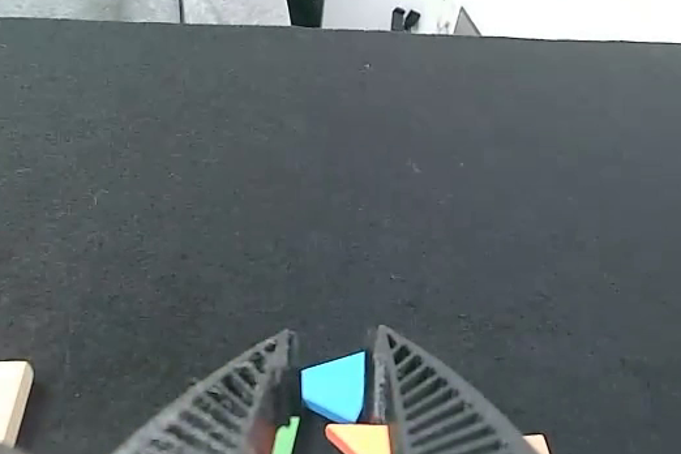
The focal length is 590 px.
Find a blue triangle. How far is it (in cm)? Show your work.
Location: (332, 389)
Edge pixels: (334, 359), (334, 422)
Size in the image = 422 - 359 = 63 px
True size: about 2.2 cm
Distance from the camera = focal length * true size / size in the image = 590 * 2.2 / 63 = 20.6 cm
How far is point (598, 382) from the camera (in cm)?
23.4
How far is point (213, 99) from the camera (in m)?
0.353
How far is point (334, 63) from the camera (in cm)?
38.9
